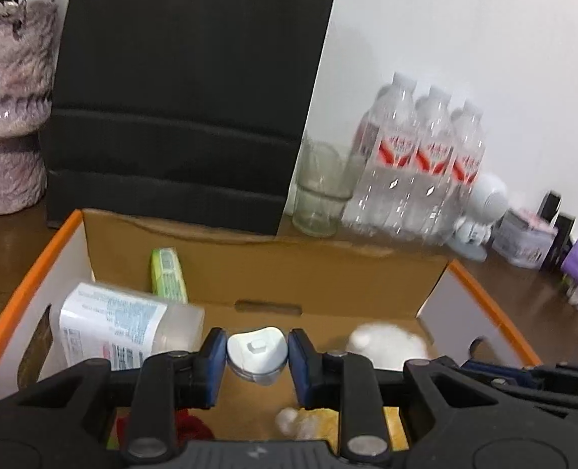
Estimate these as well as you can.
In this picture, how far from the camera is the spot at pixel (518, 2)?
Roughly 17.4 inches.

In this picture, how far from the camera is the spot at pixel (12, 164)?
Roughly 12.9 inches.

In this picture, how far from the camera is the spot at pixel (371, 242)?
Roughly 20.3 inches.

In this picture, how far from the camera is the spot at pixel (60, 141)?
Roughly 12.4 inches.

